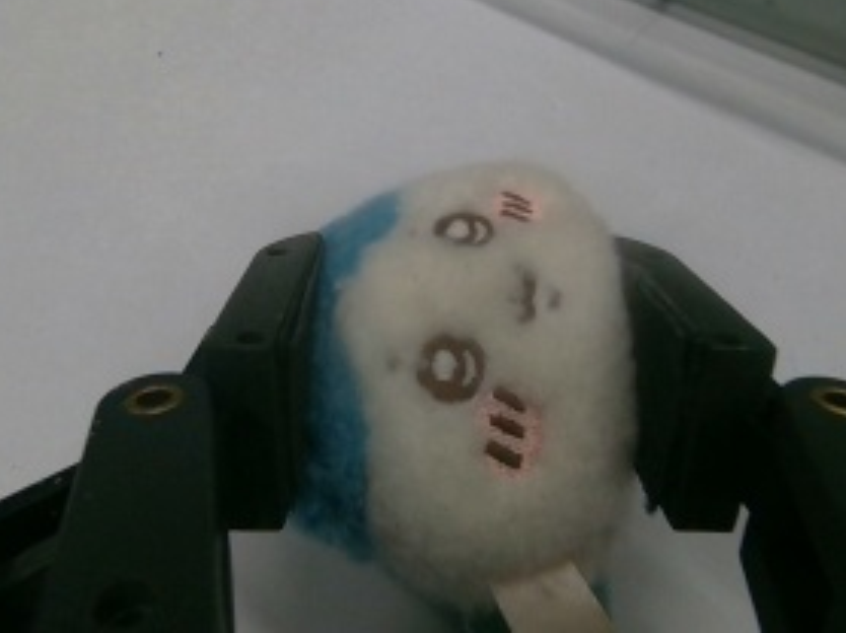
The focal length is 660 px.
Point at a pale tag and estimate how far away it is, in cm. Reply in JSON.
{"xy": [546, 601], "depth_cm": 7.1}
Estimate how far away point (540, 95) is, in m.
0.170
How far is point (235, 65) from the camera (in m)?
0.182
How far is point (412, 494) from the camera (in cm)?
7.6
